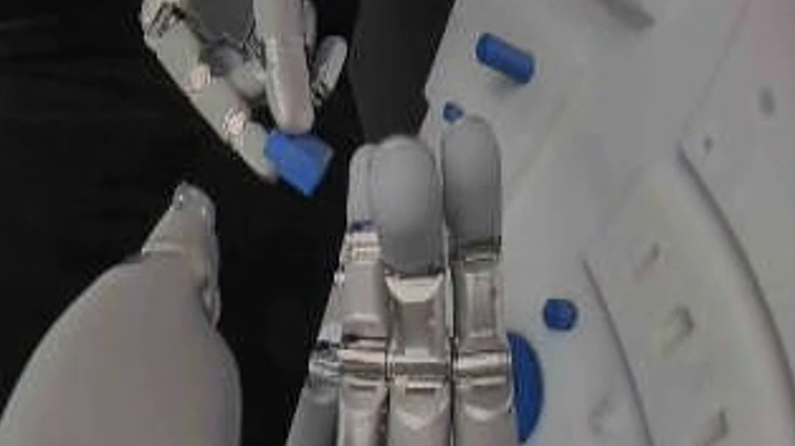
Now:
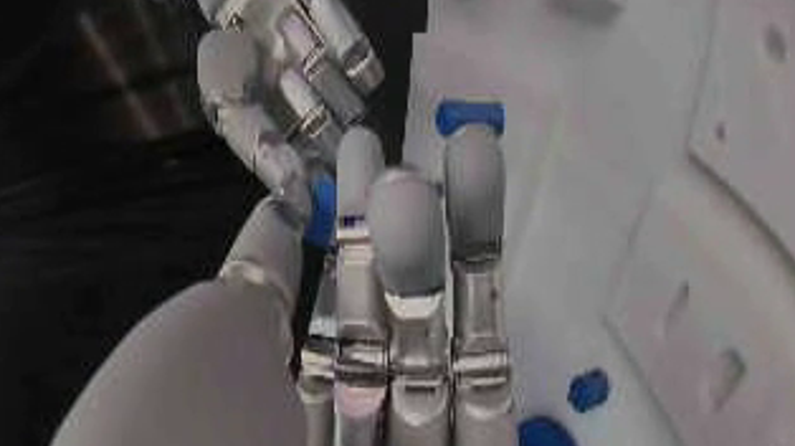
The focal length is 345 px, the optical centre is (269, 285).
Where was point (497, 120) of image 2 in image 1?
[527, 70]
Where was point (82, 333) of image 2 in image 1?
[66, 180]
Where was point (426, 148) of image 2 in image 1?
[462, 70]
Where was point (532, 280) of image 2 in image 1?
[529, 212]
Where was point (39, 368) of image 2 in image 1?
[18, 211]
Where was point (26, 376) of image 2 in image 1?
[5, 217]
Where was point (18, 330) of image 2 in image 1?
[0, 171]
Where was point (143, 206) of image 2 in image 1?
[140, 64]
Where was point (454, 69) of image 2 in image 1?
[497, 13]
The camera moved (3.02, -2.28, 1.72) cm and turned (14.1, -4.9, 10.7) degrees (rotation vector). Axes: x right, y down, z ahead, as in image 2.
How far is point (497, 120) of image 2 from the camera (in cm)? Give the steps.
In image 1: (527, 70)
Lens distortion: too large to triangulate
Estimated depth ≈ 15.5 cm
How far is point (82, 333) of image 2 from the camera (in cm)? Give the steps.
In image 1: (66, 180)
Lens distortion: too large to triangulate
Estimated depth ≈ 92.8 cm
